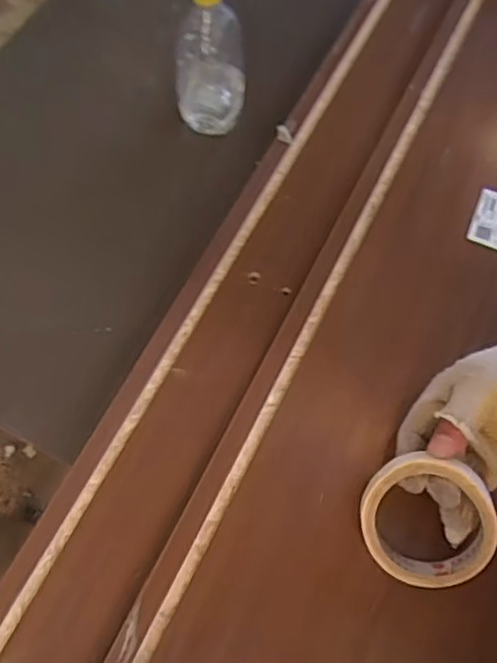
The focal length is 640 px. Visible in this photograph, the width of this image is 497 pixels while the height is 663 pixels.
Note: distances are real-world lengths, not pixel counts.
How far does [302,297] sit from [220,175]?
14.72 inches

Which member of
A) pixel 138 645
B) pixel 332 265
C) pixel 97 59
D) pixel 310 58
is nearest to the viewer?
pixel 138 645

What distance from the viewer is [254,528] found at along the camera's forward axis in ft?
1.590

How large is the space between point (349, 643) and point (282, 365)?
0.715 ft

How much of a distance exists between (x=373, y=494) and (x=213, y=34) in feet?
1.884

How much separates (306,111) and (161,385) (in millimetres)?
319

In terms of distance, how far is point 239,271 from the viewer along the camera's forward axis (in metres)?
0.580

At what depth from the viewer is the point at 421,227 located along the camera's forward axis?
693 mm

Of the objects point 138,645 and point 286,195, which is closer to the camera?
point 138,645

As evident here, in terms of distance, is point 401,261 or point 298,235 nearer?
point 298,235

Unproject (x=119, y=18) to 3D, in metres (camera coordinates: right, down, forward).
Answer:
(-0.169, -0.412, 0.858)

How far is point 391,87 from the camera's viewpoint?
0.759 m

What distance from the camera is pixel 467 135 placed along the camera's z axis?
65.2 centimetres

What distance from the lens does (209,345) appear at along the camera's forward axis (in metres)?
0.559

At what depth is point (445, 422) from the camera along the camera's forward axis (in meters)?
0.444

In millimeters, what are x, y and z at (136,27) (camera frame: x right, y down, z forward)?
(-149, -404, 866)

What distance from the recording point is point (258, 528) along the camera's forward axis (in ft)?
1.591

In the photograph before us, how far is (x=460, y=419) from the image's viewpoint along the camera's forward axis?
433 mm

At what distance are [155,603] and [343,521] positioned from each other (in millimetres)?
153

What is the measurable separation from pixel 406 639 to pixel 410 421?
0.521ft

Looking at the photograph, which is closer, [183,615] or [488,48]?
[183,615]

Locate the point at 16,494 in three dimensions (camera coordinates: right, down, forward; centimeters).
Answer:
(-46.4, 32.6, 128.4)

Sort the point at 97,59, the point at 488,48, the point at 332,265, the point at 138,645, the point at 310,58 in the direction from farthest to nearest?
the point at 310,58 → the point at 97,59 → the point at 488,48 → the point at 332,265 → the point at 138,645
